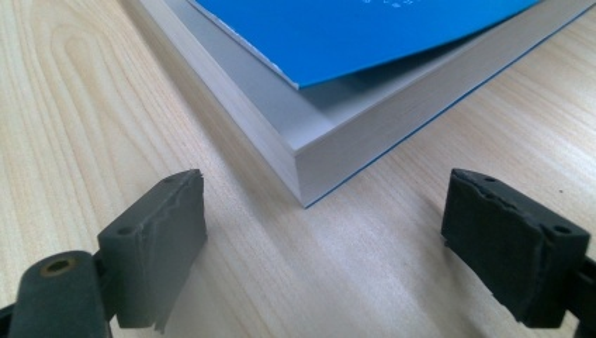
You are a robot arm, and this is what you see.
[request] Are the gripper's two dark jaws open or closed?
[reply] They are open.
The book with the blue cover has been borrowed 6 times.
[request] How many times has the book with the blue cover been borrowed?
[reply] It has been borrowed 6 times.
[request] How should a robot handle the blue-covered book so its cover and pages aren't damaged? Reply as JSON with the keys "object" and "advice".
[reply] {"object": "blue-covered book", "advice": "Grip the cover and the whole stack of pages together, lift gently, and avoid bending the raised cover."}
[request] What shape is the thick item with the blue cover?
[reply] It is a rectangular block with sharp corners.
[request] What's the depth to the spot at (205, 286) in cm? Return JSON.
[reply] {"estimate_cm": 9.7}
